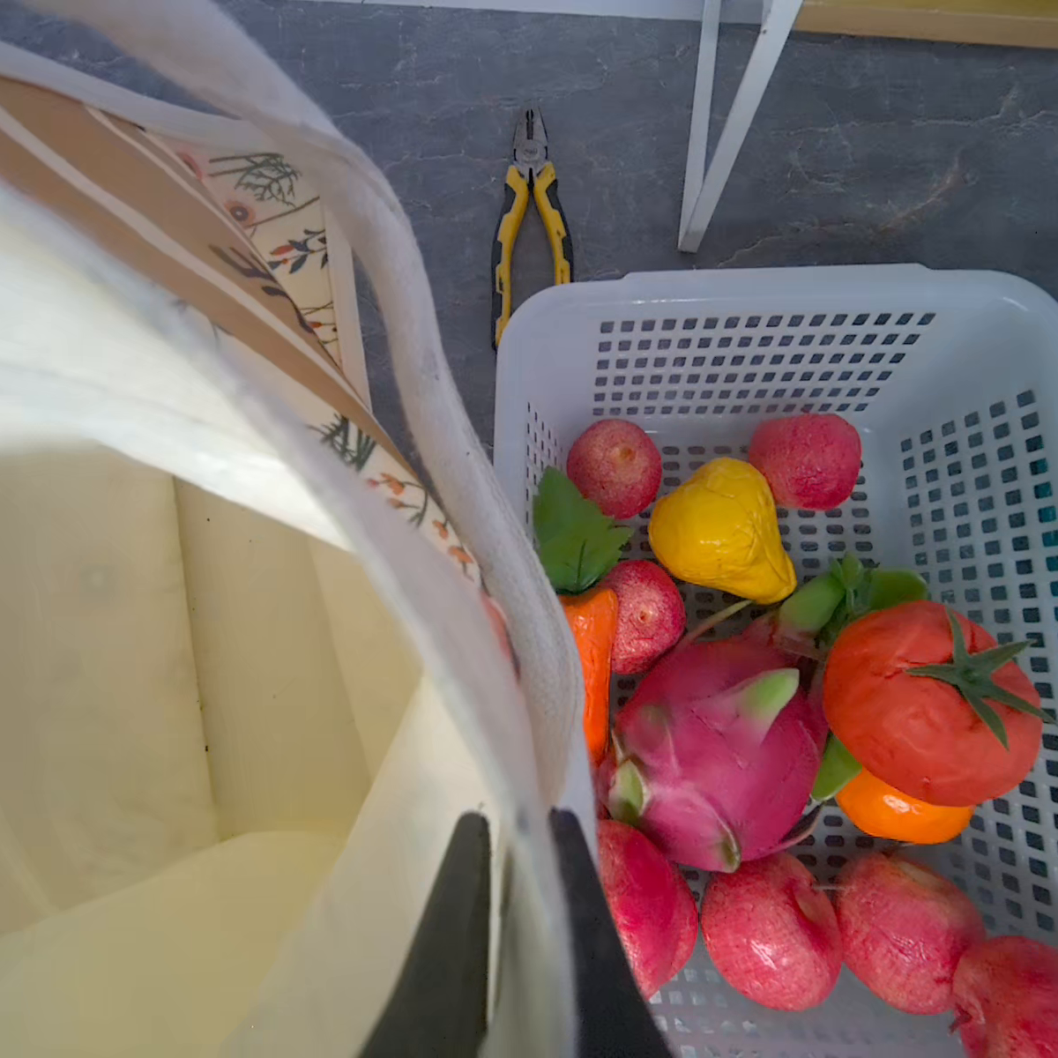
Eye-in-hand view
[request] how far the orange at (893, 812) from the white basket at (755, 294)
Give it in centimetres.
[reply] 23.6
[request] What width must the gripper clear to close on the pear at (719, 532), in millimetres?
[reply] 64
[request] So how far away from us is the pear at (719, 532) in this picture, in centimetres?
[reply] 29.7
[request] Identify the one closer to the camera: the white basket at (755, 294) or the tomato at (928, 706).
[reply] tomato
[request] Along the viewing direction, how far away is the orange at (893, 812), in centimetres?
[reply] 27.5
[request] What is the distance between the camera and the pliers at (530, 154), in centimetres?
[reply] 41.2
